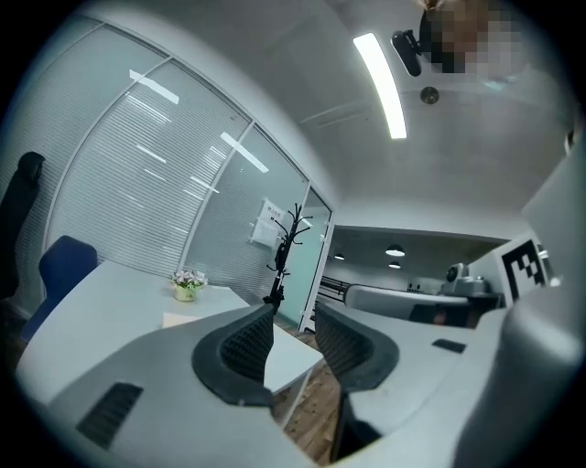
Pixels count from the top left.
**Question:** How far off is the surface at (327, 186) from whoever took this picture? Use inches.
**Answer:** Close to 90.2 in.

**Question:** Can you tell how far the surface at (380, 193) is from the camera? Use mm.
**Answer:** About 2260 mm from the camera.

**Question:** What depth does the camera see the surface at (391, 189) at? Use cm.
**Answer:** 214.8 cm or so.

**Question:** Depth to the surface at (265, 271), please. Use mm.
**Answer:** 1463 mm from the camera.

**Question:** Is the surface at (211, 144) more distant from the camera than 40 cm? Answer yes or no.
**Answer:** yes

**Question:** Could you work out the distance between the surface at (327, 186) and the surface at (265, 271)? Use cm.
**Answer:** Roughly 173.9 cm.

